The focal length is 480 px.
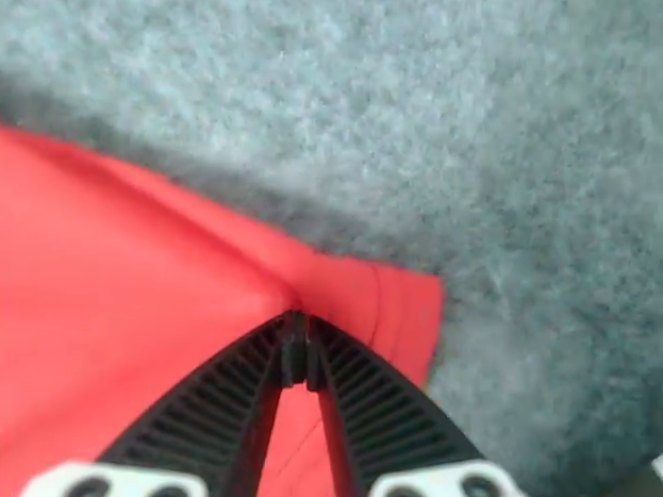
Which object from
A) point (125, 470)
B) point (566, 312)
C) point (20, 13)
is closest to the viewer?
point (125, 470)

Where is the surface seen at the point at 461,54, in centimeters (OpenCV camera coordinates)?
(3.2, -4.8, 11.8)

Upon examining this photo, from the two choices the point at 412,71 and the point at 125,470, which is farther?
the point at 412,71

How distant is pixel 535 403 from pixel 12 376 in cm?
15.2

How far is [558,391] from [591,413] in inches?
0.57

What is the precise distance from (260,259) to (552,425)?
0.106 meters

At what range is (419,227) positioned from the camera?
0.427 feet

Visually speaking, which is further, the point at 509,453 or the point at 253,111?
the point at 509,453

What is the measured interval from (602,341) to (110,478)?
13.5 centimetres

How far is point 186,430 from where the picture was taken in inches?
3.42

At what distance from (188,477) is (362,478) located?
2.7 centimetres

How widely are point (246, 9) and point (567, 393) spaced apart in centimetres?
14.1

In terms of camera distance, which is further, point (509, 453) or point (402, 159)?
point (509, 453)

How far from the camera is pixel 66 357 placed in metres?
0.133

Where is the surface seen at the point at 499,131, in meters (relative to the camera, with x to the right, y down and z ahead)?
(0.043, -0.030, 0.123)

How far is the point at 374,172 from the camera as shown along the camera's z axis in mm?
125

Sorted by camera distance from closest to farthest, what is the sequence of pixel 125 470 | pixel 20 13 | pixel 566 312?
pixel 125 470 < pixel 20 13 < pixel 566 312

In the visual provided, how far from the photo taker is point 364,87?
0.119 m

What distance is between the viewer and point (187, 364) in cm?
13.6

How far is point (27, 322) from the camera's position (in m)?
0.129

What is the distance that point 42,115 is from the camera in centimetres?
11.8

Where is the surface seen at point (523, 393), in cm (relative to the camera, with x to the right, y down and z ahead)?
(5.9, 4.4, 14.7)

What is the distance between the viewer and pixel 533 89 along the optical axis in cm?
12.1
